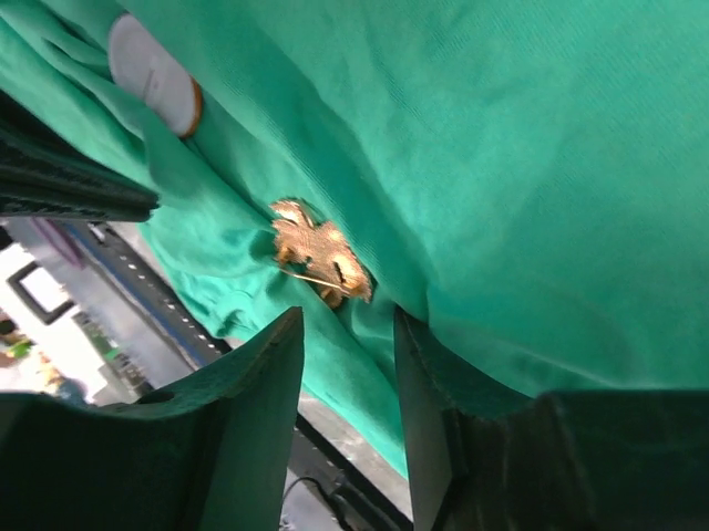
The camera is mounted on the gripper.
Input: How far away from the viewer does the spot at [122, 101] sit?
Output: 6.3 inches
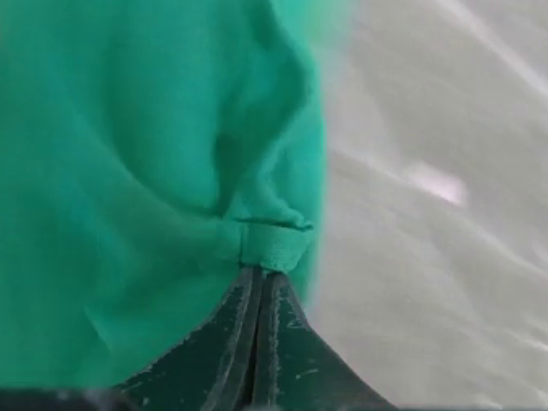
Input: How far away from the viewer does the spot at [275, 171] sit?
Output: 6.3 inches
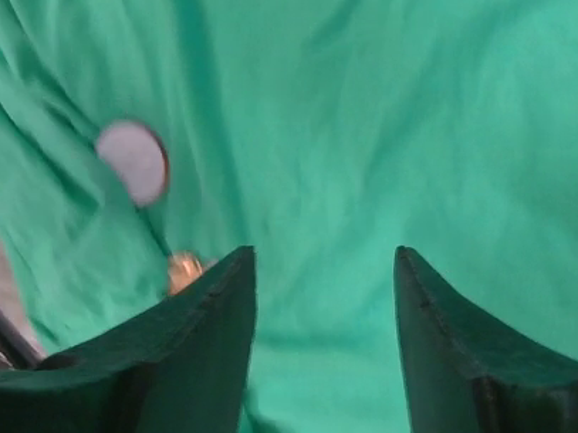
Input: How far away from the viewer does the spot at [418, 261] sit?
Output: 5.0 inches
